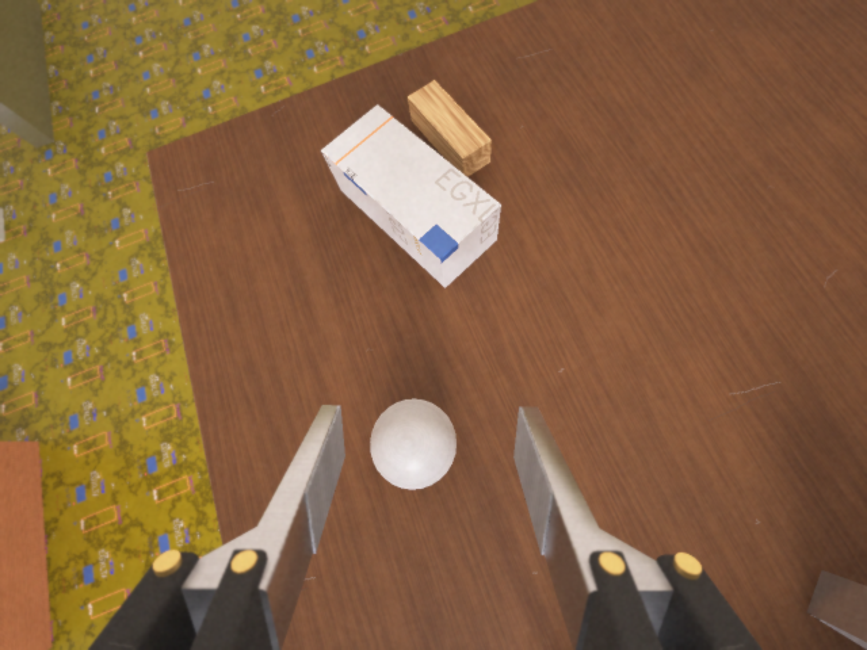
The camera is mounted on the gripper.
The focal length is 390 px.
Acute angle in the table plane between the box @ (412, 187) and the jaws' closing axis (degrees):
46
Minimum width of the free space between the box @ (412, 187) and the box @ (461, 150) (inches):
0.7
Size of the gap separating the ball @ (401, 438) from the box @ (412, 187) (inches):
2.8
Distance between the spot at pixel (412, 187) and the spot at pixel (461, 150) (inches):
2.0
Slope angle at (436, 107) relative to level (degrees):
0
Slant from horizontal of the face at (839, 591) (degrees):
90
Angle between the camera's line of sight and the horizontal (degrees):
72
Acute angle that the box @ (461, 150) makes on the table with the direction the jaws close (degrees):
55
